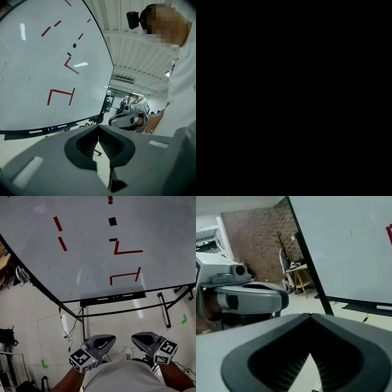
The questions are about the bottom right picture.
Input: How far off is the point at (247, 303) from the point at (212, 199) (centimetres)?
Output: around 335.6 cm
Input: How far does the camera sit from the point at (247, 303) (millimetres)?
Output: around 181 mm
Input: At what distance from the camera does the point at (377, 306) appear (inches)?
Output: around 15.4 in
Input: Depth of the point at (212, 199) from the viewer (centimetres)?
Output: around 233.8 cm
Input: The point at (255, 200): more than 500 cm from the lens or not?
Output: no
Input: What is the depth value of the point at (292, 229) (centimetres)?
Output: around 314.3 cm
